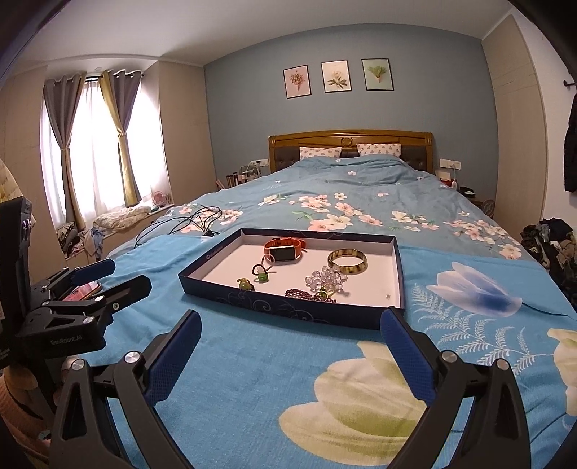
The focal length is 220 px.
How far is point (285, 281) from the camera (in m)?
0.314
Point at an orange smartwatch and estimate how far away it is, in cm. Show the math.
Position in the image: (283, 249)
Edge pixels: (264, 250), (303, 249)
Apparent span = sqrt((303 - 264)**2 + (250 - 249)**2) = 39 px
Real span ~ 6.6 cm
Depth = focal length * real span / apparent span = 220 * 6.6 / 39 = 37.2 cm
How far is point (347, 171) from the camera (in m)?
1.748
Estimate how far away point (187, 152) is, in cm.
239.4
